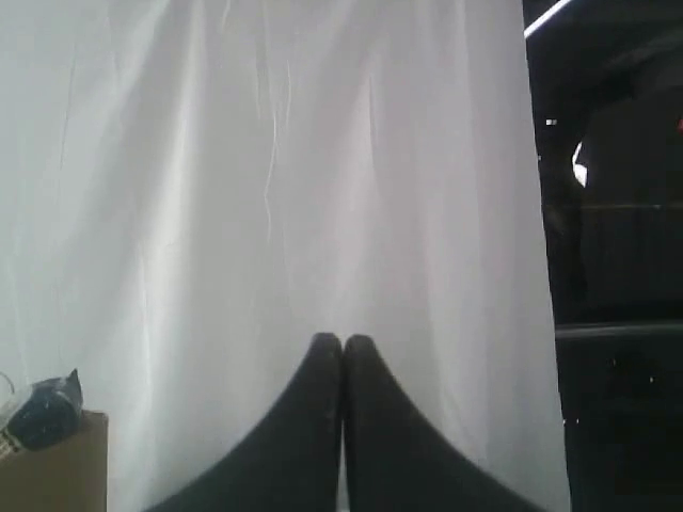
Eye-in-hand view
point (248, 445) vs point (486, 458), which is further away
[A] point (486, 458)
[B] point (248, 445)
[A] point (486, 458)
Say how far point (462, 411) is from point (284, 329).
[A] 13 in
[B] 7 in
[A] 13 in
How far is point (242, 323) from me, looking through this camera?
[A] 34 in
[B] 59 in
[A] 34 in
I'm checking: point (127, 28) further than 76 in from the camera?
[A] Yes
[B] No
[B] No
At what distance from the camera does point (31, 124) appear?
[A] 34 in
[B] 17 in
[A] 34 in
